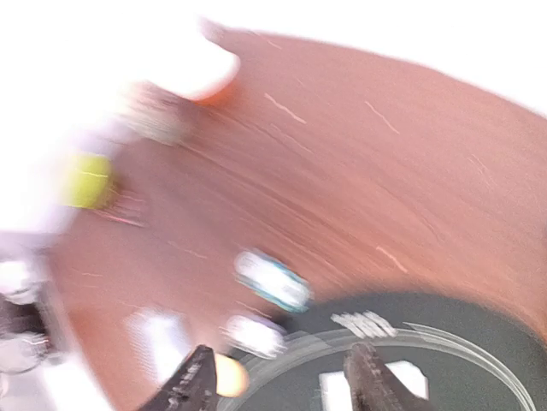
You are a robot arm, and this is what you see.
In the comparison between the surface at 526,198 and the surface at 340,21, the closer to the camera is the surface at 526,198.
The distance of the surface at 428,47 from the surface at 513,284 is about 34.9 centimetres.
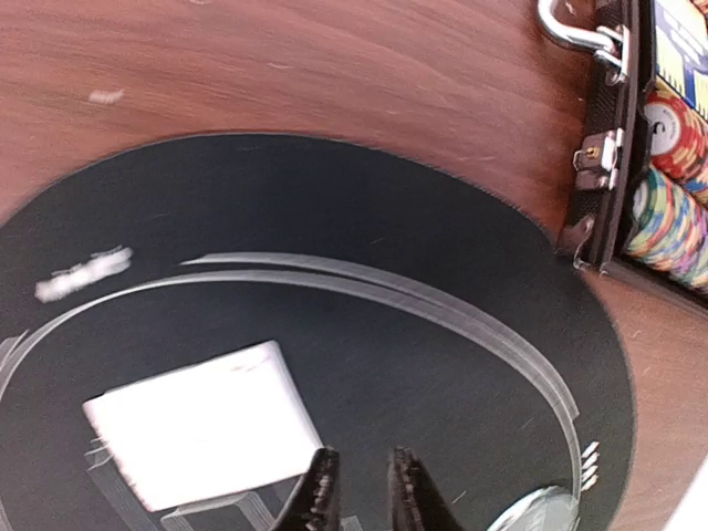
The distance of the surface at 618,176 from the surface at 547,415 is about 11.9 centimetres.
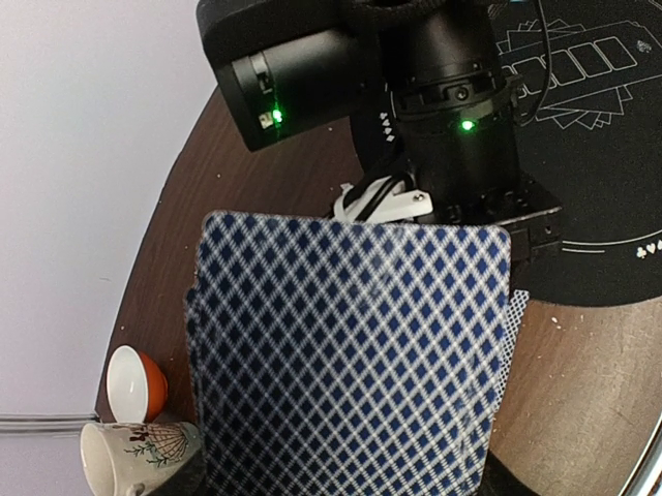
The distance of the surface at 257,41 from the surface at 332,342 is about 9.9 centimetres.
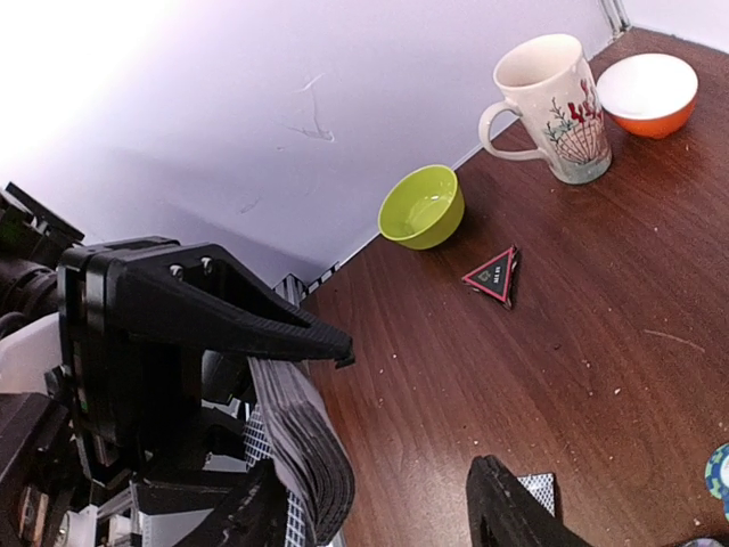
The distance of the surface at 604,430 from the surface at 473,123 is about 46.0 centimetres.
